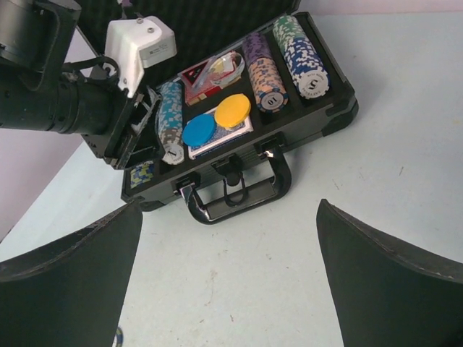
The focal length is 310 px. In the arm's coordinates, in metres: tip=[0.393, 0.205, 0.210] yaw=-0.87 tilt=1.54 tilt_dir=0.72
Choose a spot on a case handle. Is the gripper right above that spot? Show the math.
Case handle: at (210, 212)
Going straight down, the gripper lands at: (332, 304)
Error right in the image ≈ -0.124 m
Error up in the image ≈ 0.119 m
Image right, in the arm's axes = (cos(yaw), sin(yaw)) = (cos(-0.87), sin(-0.87)) = (0.645, -0.764)
Image up, in the arm's axes = (-sin(yaw), cos(yaw)) = (0.764, 0.645)
Move = error right × image right + error up × image up = -0.124 × (0.645, -0.764) + 0.119 × (0.764, 0.645) = (0.011, 0.171) m
Target = tip + move = (0.393, 0.205) + (0.011, 0.171) = (0.404, 0.376) m
Distance to move = √(0.011² + 0.171²) = 0.171 m
Lined up (within 0.02 m)? 0.171 ≥ 0.02, so no
